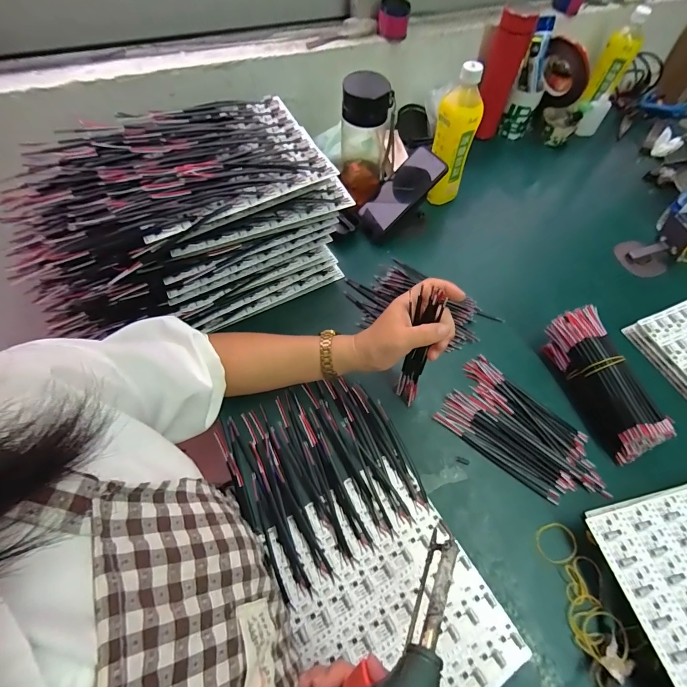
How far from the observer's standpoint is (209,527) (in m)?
0.25

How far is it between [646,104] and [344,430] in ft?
3.80

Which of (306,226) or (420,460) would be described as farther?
(306,226)

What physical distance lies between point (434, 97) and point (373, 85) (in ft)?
0.83

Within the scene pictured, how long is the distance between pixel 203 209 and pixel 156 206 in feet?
0.17

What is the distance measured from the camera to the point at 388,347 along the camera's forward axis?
38.7 cm

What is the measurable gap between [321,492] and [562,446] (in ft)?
1.03

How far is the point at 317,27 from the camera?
68.8 cm

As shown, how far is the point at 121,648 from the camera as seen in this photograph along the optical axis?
176 mm

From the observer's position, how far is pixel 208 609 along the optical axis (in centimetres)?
22.1

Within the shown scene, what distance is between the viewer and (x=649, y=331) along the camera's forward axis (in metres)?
0.53

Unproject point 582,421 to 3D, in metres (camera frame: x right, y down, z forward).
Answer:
(0.337, 0.110, 0.485)

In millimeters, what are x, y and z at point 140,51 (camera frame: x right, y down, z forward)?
(-326, -473, 606)

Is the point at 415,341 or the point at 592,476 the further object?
the point at 592,476

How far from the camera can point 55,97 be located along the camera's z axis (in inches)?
22.15

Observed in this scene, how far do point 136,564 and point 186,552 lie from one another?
1.21 inches

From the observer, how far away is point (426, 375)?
0.51m

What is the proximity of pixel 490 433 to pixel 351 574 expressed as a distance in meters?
0.24

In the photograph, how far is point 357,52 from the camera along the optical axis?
0.67 m

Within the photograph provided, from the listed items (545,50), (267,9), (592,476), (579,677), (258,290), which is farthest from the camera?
(545,50)

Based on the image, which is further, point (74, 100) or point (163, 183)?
point (74, 100)

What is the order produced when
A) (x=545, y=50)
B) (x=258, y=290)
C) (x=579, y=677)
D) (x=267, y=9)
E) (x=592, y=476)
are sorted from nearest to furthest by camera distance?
(x=579, y=677) < (x=592, y=476) < (x=258, y=290) < (x=267, y=9) < (x=545, y=50)

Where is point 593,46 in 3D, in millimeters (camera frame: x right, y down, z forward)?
(596, -705, 832)
